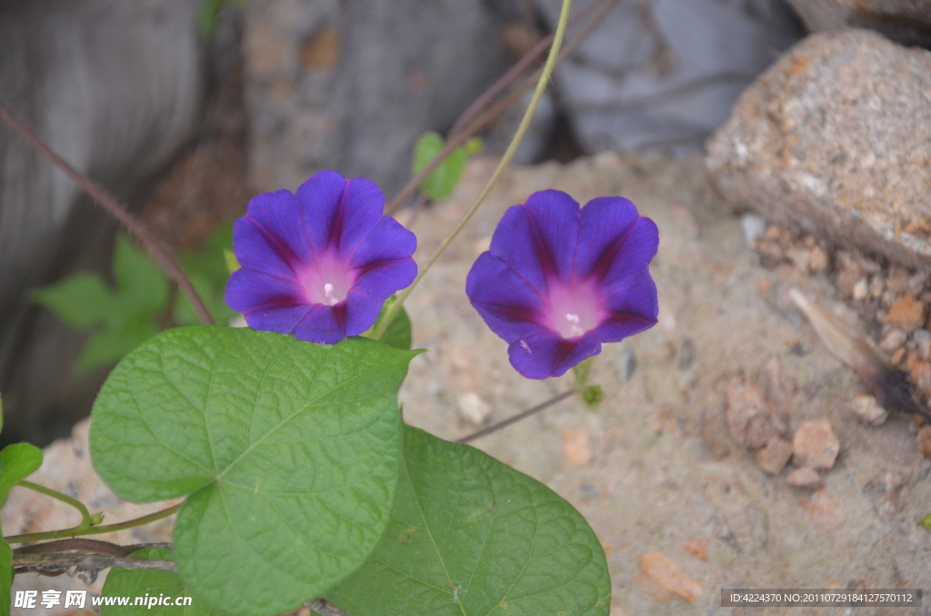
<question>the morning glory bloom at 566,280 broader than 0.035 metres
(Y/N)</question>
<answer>Y</answer>
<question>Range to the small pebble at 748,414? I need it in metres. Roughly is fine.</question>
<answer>0.29 metres</answer>
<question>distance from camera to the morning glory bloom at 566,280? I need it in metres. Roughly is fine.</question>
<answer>0.26 metres</answer>
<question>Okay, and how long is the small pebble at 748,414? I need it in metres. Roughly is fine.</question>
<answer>0.02 metres</answer>
